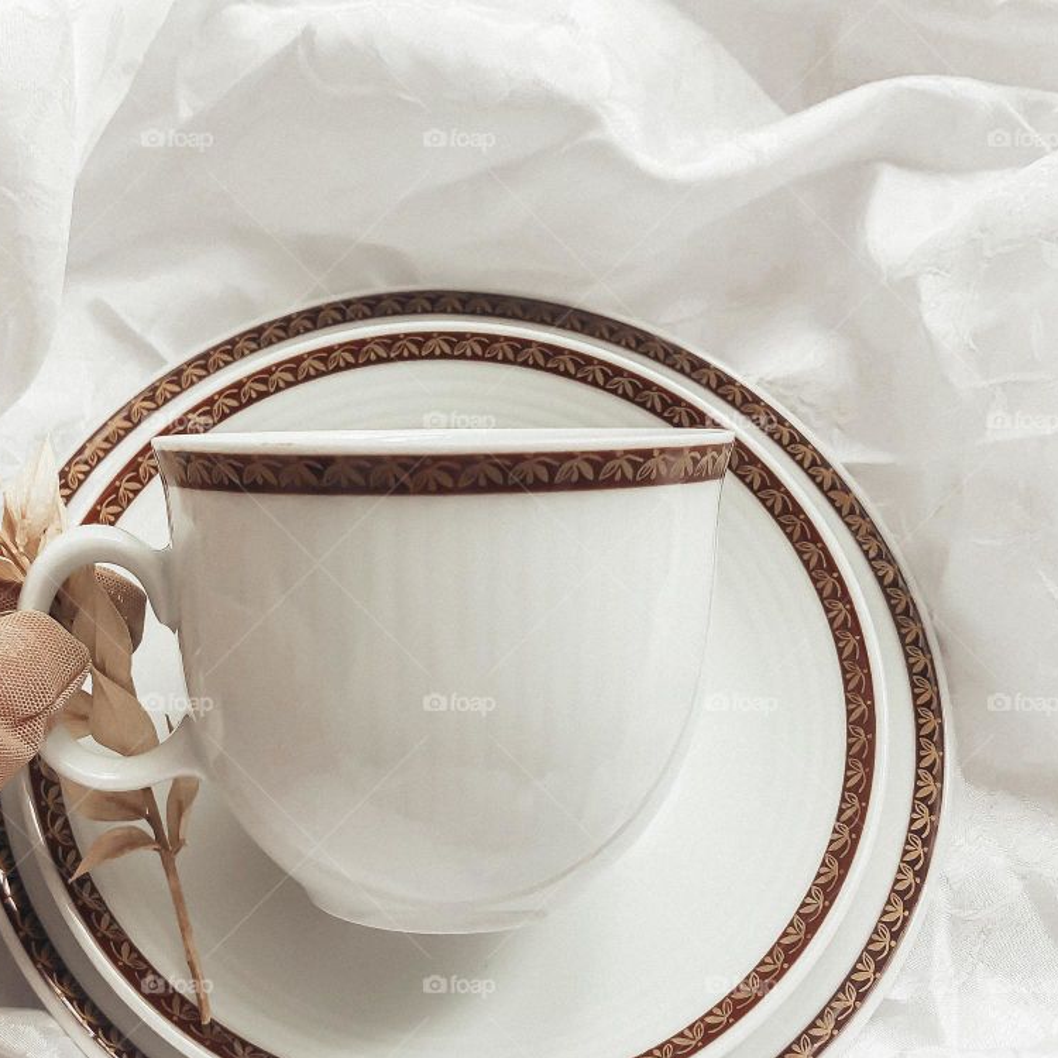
1. I'm wondering how far the dried flower sprig near (82, 611) is from the saucer near (683, 893). Tell me briefly.
About 11 cm.
2. What width must the gripper clear to close on the white porcelain teacup near (428, 653)? Tell me briefly.
10 cm
3. i need the depth for the saucer near (683, 893)
Tell me briefly.
About 32 cm.
